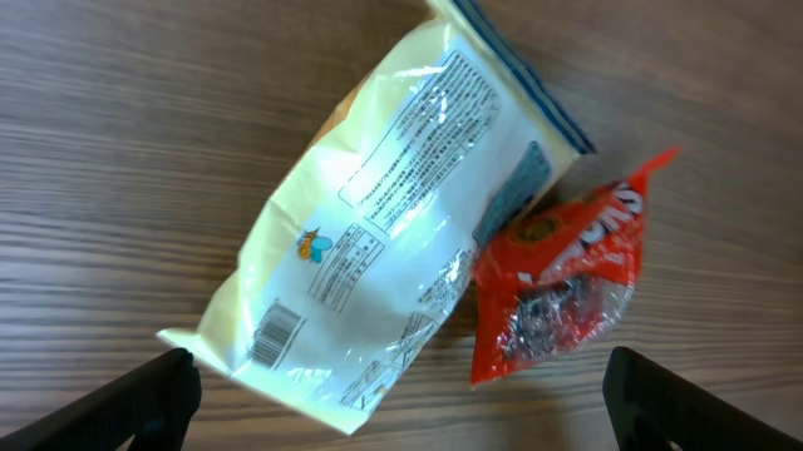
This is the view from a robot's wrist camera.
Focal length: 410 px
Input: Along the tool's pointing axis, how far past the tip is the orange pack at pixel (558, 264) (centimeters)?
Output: 10.7 centimeters
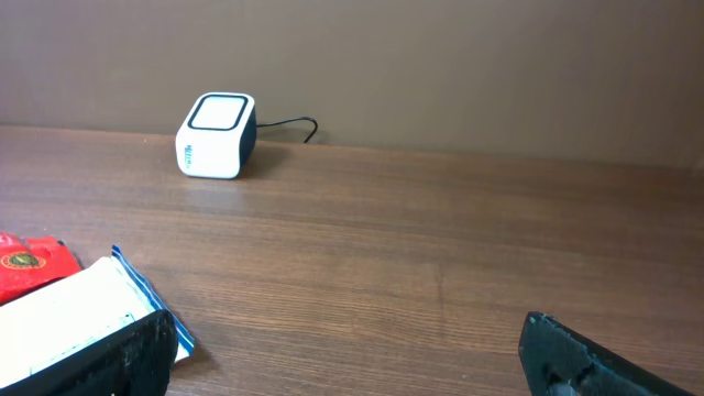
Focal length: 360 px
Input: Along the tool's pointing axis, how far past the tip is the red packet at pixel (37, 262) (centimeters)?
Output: 18.0 centimeters
